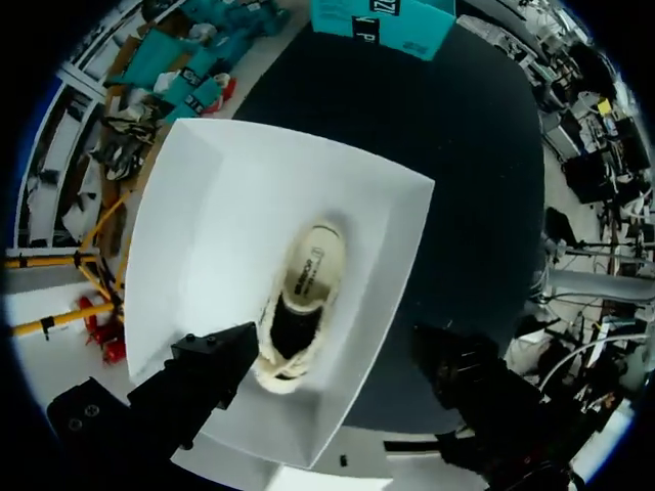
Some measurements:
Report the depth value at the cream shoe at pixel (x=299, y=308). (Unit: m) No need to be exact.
0.24m
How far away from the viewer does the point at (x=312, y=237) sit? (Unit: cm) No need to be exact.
28cm
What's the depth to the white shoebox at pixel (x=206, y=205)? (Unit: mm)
308mm
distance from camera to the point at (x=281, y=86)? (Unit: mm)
309mm
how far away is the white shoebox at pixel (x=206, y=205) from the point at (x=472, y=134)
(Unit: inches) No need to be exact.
20in
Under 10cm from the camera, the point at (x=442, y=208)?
No
